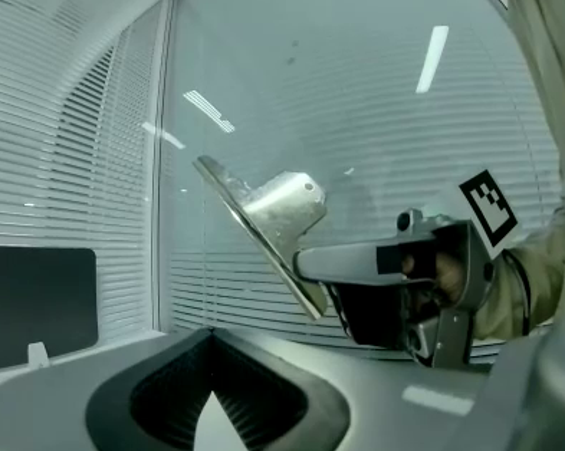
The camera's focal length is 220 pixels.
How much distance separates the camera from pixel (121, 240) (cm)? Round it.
That's 49 cm.
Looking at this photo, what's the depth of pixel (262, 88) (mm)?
About 597 mm from the camera.
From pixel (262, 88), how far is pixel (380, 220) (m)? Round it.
Estimated: 0.49 m.
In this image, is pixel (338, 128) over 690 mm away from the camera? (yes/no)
no
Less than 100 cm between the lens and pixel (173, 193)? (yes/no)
yes
